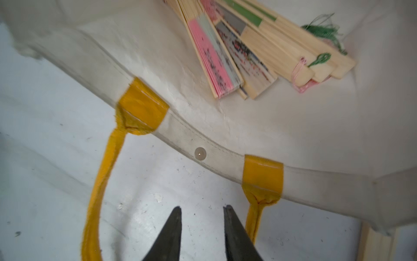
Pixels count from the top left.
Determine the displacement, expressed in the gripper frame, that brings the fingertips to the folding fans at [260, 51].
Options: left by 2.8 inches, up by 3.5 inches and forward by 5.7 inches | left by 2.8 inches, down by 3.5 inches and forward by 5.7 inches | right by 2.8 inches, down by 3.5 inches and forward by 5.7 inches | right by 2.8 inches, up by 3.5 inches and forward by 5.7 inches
right by 2.8 inches, up by 3.5 inches and forward by 5.7 inches
